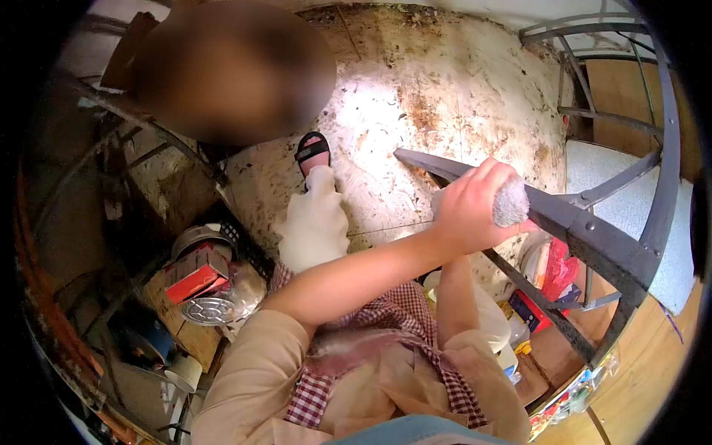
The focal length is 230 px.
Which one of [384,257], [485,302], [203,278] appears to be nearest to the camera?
[384,257]

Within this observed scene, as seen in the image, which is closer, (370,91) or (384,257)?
(384,257)

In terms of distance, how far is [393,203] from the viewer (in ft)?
2.491

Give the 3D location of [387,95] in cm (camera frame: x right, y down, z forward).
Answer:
(8.3, -40.3, 61.4)

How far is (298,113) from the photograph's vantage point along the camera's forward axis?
1.972 ft

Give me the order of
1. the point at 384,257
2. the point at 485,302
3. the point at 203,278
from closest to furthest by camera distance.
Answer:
the point at 384,257 < the point at 203,278 < the point at 485,302

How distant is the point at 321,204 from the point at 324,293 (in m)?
0.177

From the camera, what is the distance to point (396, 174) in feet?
2.371

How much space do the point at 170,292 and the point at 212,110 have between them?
57.3 centimetres

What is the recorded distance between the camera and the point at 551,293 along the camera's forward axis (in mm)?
795

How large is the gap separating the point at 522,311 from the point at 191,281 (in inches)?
57.65

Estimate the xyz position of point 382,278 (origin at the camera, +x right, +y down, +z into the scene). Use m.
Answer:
(0.023, 0.054, 0.238)

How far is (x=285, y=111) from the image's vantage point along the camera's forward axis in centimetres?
59.0

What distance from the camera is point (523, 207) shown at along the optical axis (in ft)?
0.578

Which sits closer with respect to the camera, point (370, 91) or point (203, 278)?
point (203, 278)

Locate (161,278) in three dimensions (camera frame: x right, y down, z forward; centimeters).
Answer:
(-62.8, 16.2, 49.7)

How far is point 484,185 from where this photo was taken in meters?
0.206

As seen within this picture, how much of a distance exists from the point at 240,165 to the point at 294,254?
0.482m

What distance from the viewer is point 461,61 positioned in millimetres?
582

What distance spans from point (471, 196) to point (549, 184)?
3.369ft

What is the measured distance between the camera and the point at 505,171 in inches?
7.83

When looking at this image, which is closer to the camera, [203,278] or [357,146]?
[203,278]

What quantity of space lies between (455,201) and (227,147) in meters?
0.668
